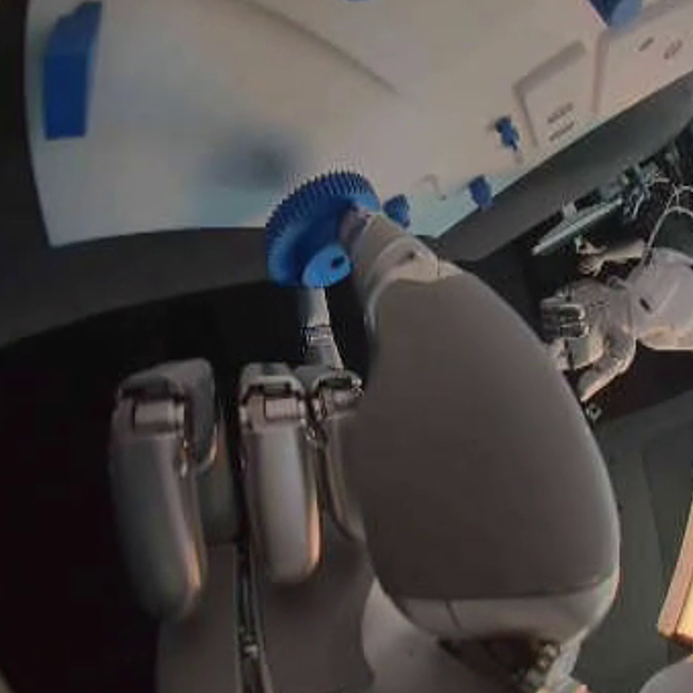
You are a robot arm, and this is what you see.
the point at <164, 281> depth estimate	7.2 inches
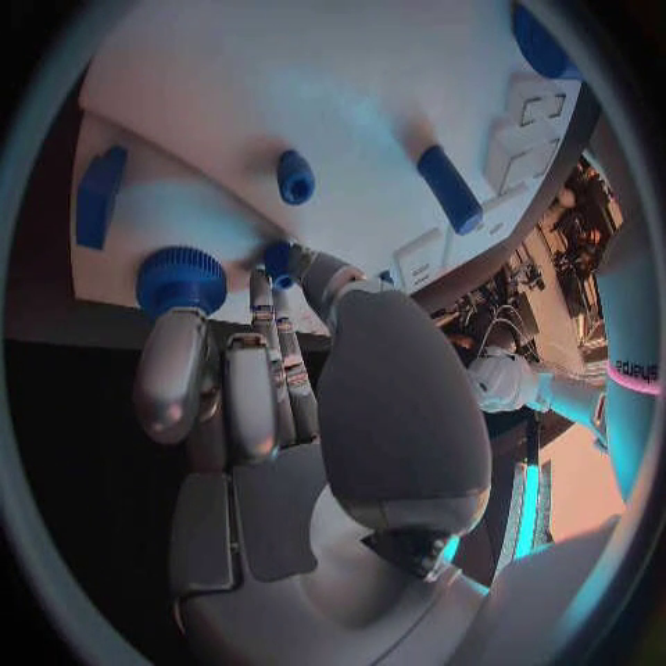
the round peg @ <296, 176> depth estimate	2.2 inches
